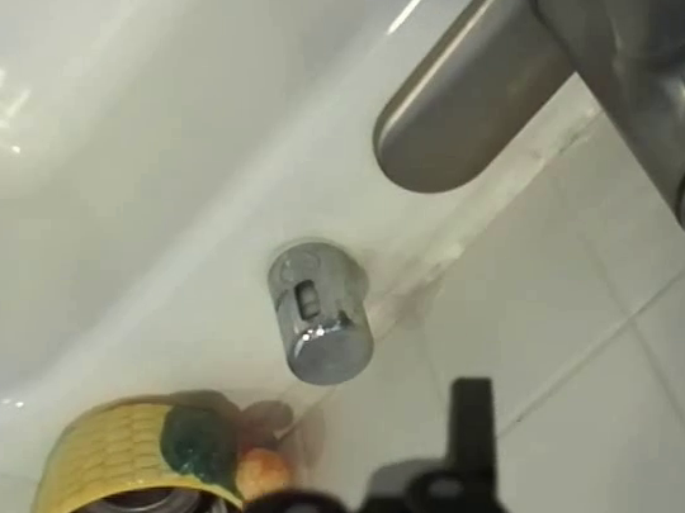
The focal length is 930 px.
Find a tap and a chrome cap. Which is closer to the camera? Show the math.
Tap: pixel (669, 114), depth ~ 29.6 cm
Chrome cap: pixel (324, 314), depth ~ 44.0 cm
Depths: 29.6 < 44.0
Closer to the camera: tap
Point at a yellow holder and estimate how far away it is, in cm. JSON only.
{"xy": [110, 484], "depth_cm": 46.9}
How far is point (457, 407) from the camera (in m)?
0.152
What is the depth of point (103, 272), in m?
0.509
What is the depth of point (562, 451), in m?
0.410
